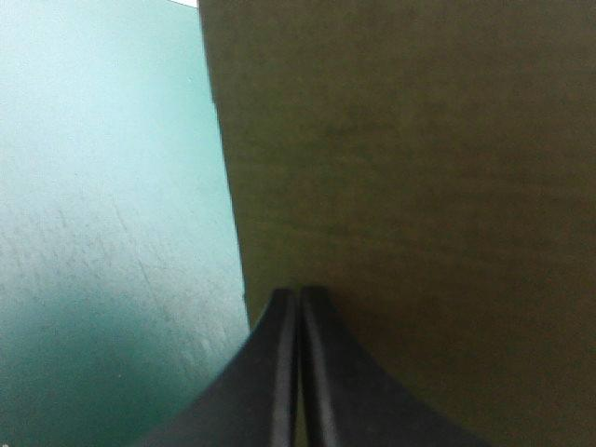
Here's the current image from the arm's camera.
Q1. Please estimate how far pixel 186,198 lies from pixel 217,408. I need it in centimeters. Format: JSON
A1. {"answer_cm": 41.2}

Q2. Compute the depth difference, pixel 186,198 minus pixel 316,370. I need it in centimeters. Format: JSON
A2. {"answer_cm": 38.7}

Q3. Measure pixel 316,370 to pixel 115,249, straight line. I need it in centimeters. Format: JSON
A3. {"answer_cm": 33.1}

